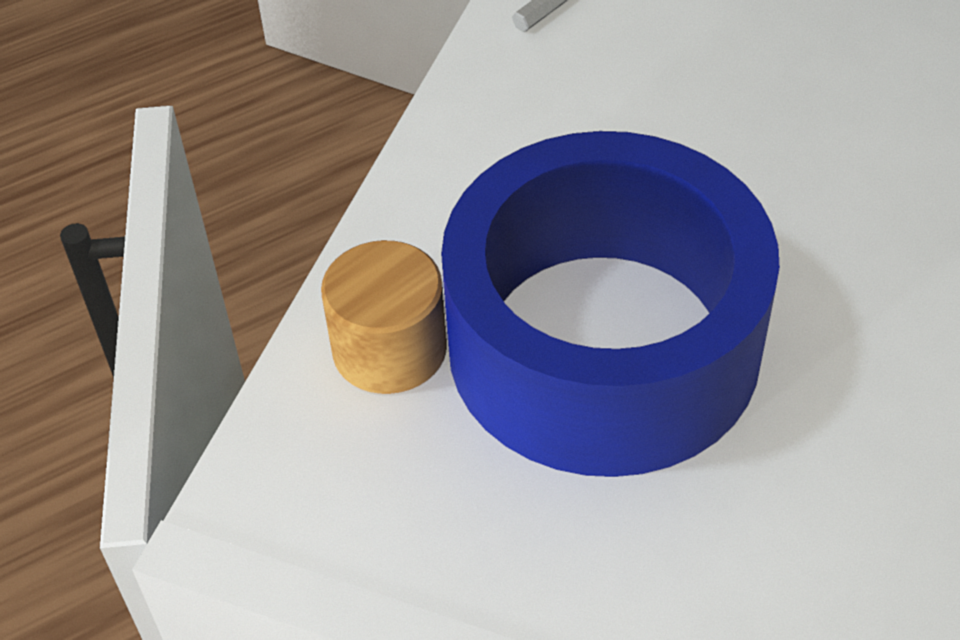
What's the distance to the cylinder located at <385, 316> from the camera position?
(A) 25 cm
(B) 82 cm
(C) 45 cm
(C)
From where this photo was taken, how far away is the spot at <759, 291>?
(A) 44 cm
(B) 69 cm
(A)
distance camera the spot at <640, 247>
(A) 196 cm
(B) 386 cm
(C) 99 cm
(D) 50 cm
(D)
